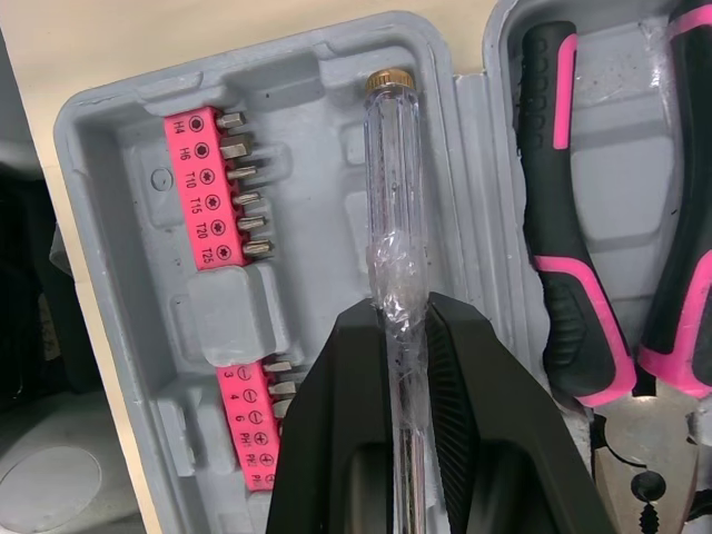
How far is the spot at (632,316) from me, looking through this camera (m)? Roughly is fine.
Looks like 0.13 metres.
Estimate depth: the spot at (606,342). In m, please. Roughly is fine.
Around 0.12 metres.
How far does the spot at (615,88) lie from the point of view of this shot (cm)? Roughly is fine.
12 centimetres from the camera.
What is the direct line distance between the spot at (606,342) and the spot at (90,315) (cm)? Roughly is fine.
About 18 centimetres apart.
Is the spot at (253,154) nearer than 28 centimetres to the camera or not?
Yes
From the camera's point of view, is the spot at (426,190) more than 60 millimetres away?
Yes
